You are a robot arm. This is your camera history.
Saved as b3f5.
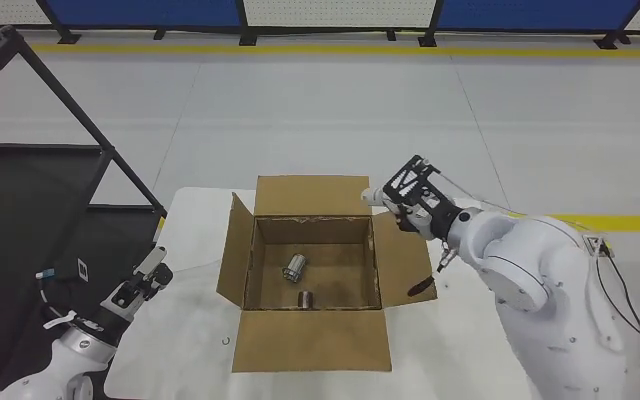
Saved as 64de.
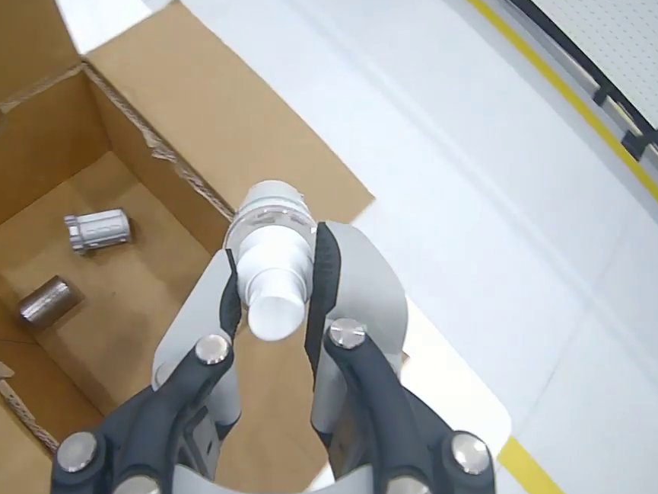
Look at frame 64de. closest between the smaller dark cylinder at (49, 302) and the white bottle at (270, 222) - The white bottle
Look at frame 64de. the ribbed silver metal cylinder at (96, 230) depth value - 414 mm
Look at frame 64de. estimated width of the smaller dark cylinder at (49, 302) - 40 mm
